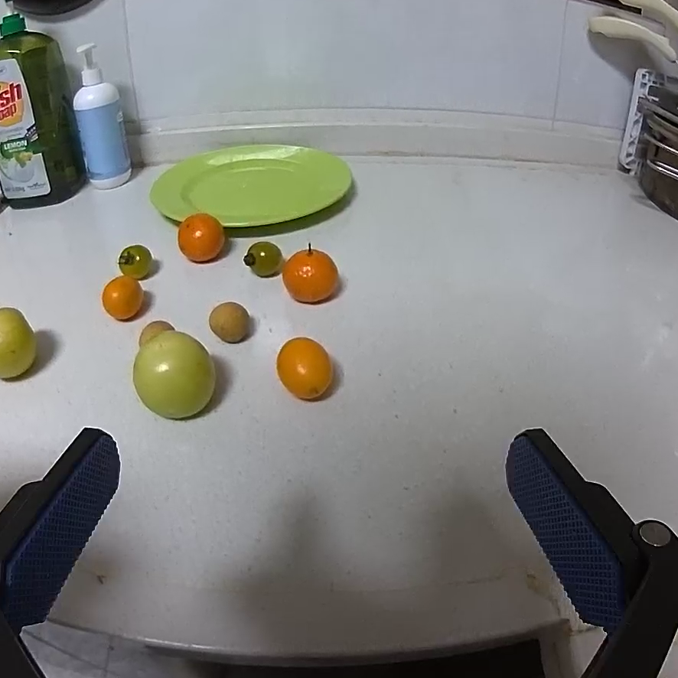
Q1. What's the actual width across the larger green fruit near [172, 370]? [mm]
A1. 48 millimeters

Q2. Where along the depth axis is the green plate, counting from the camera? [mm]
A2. 530 millimeters

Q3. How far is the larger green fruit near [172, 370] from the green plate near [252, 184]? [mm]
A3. 327 millimeters

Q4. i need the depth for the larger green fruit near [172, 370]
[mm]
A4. 248 millimeters

